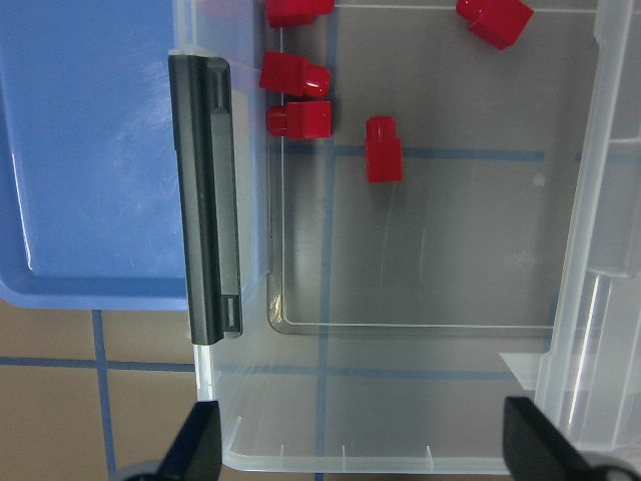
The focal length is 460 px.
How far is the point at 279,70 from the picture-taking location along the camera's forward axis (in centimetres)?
38.6

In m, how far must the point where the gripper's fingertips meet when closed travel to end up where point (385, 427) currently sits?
0.388

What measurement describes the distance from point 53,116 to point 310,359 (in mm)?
345

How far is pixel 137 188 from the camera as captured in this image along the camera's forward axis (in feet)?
1.475

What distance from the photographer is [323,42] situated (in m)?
0.414

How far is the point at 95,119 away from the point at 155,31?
3.89 inches

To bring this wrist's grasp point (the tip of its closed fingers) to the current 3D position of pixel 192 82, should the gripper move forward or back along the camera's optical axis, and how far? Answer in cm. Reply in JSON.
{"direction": "forward", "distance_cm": 10.0}

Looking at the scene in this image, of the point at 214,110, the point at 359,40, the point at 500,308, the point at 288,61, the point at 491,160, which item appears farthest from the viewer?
the point at 500,308

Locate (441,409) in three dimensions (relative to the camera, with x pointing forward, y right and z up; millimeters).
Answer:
(509, 129, -183)

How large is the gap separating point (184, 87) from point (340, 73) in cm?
19.7

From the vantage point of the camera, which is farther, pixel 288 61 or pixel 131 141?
pixel 131 141

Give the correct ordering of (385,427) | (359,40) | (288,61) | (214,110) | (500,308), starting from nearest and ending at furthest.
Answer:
(214,110) → (288,61) → (359,40) → (500,308) → (385,427)

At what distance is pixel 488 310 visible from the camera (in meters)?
0.479

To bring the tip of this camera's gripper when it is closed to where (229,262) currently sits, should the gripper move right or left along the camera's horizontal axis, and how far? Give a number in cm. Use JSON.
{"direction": "left", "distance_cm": 7.1}

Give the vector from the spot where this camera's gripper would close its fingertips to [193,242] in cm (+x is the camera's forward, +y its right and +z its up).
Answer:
(12.3, -9.1, 5.8)

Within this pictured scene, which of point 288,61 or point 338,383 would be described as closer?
point 288,61

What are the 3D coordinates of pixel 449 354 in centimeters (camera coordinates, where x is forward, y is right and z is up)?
(49.2, 13.3, -11.8)

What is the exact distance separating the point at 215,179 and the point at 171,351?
283 mm

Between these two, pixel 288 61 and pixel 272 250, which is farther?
pixel 272 250

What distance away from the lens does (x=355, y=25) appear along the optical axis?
1.346 ft

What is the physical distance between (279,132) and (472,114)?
0.586 ft

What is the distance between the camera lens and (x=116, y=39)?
1.365 feet

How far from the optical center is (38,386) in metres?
0.508

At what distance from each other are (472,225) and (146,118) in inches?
12.88

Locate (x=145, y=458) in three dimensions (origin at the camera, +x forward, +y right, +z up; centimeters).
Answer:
(53.0, -20.3, -24.7)

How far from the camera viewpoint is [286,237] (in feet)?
1.510

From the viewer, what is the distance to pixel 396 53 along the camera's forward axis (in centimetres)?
41.6
